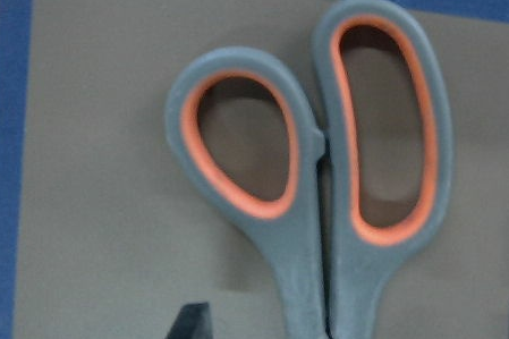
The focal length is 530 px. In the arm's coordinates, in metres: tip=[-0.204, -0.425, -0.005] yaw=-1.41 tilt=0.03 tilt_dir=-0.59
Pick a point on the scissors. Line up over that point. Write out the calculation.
Scissors: at (330, 330)
Going straight down, the gripper lands at: (357, 316)
Offset right in the picture ≈ -0.009 m
Offset up in the picture ≈ -0.003 m
Picture right, in the arm's axes = (cos(yaw), sin(yaw)) = (cos(-1.41), sin(-1.41)) = (0.160, -0.987)
Picture up, in the arm's axes = (-sin(yaw), cos(yaw)) = (0.987, 0.160)
Move = offset right × picture right + offset up × picture up = -0.009 × (0.160, -0.987) + (-0.003) × (0.987, 0.160) = (-0.004, 0.008) m
Goal = tip + move = (-0.204, -0.425) + (-0.004, 0.008) = (-0.208, -0.417) m
Length of the move = √((-0.004)² + 0.008²) = 0.009 m
Lined up before the move (within 0.02 m)? 0.009 < 0.02, so yes
